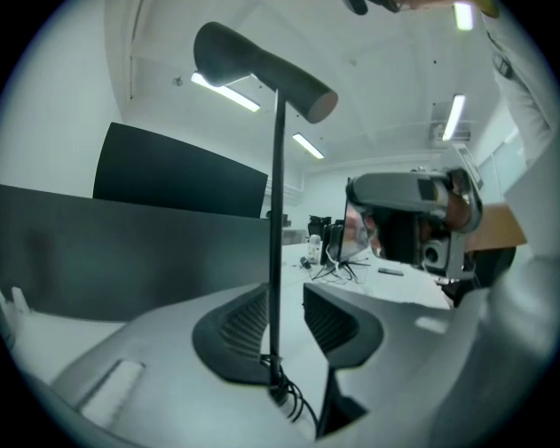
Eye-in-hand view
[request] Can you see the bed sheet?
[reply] No
[request] Please report the distance between the lens and the spot at pixel (x=314, y=174). Use feet. A rough figure will do.
[reply] The picture puts the spot at pixel (x=314, y=174) at a depth of 15 feet.
[request] Farther one, the pole located at (x=277, y=218) or the spot at pixel (x=356, y=220)?
[reply] When the pole located at (x=277, y=218) and the spot at pixel (x=356, y=220) are compared by camera distance, the farther is the spot at pixel (x=356, y=220).
